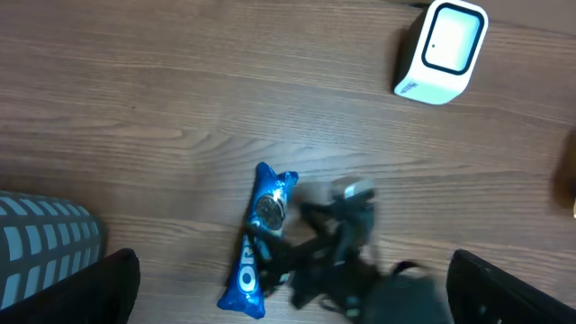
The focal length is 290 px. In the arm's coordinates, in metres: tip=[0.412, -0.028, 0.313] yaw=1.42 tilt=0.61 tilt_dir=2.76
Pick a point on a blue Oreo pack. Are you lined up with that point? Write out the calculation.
Blue Oreo pack: at (243, 298)
Where the gripper would land if lowered straight down: (252, 216)
Offset right in the image ≈ -0.010 m
Offset up in the image ≈ -0.098 m
Image right, in the arm's axes = (cos(yaw), sin(yaw)) = (cos(1.42), sin(1.42)) = (0.150, 0.989)
Image up, in the arm's axes = (-sin(yaw), cos(yaw)) = (-0.989, 0.150)
Move = offset right × image right + offset up × image up = -0.010 × (0.150, 0.989) + (-0.098) × (-0.989, 0.150) = (0.095, -0.025) m
New position = tip + move = (0.412, -0.028) + (0.095, -0.025) = (0.507, -0.053) m
Length of the move = √(0.095² + (-0.025)²) = 0.098 m
Lined up (within 0.02 m)? 0.098 ≥ 0.02, so no
